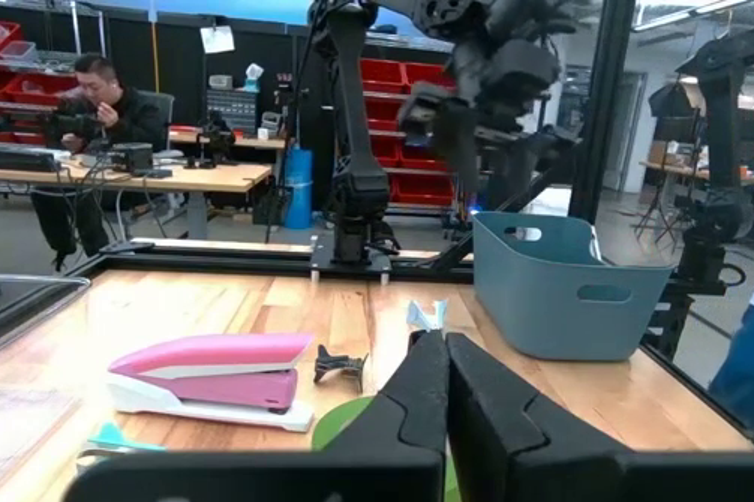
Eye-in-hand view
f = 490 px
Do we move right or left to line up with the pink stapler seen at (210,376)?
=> left
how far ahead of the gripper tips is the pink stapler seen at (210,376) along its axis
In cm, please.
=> 24.1
